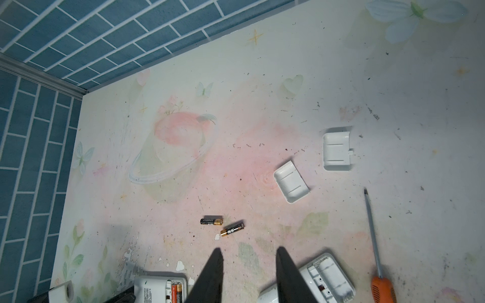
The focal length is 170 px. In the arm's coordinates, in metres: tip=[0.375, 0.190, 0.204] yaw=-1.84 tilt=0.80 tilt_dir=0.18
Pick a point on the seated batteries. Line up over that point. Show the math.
Seated batteries: pixel (176, 289)
Spot straight below the gripper: (296, 221)
Error right in the picture ≈ -0.223 m
Error up in the picture ≈ -0.118 m
Picture right, in the arm's axes = (cos(yaw), sin(yaw)) = (cos(-1.84), sin(-1.84)) = (-0.266, -0.964)
Picture up, in the arm's axes = (-sin(yaw), cos(yaw)) = (0.964, -0.266)
Move = error right × picture right + error up × picture up = -0.223 × (-0.266, -0.964) + (-0.118) × (0.964, -0.266) = (-0.054, 0.246) m
New position = tip + move = (0.375, 0.190) + (-0.054, 0.246) = (0.321, 0.436) m
Length of the move = √((-0.054)² + 0.246²) = 0.252 m
Lined up before moving (within 0.02 m)? 0.252 ≥ 0.02, so no
